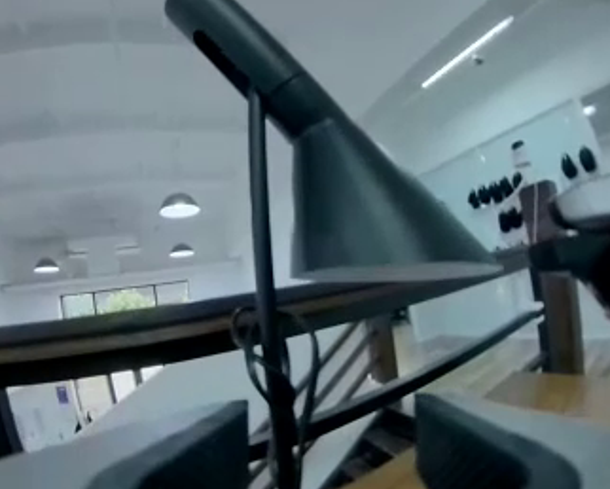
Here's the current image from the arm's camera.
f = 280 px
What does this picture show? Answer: It shows a close view of a dark lamp in front of a railing inside a bright, high-ceilinged room.
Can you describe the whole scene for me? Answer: A dark lamp with a cone-shaped shade stands close to the camera in a bright, white-walled room. Behind it are a dark railing, a wooden floor and dome-shaped lights hanging from the ceiling. Several dark objects are mounted on the pale wall at the right, and two dark gripper fingers show at the bottom.
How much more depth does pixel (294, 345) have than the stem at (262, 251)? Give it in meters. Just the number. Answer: 2.01
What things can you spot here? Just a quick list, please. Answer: Lamp, cable, railing, hanging lights, windows, wooden floor, gripper fingers
